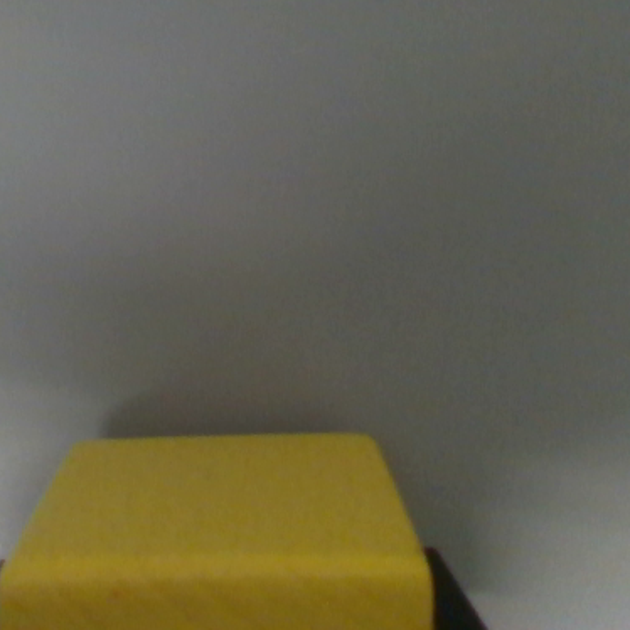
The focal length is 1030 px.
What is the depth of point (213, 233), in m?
0.142
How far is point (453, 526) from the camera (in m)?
0.146
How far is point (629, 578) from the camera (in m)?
0.146
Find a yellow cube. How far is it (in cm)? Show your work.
Position in the image: (219, 533)
Endpoints: (24, 532), (413, 532)
Span in pixels = 413 - 24 = 389 px
Real span ≈ 4.1 cm
Distance from the camera = focal length × real span / span in pixels = 1030 × 4.1 / 389 = 10.9 cm
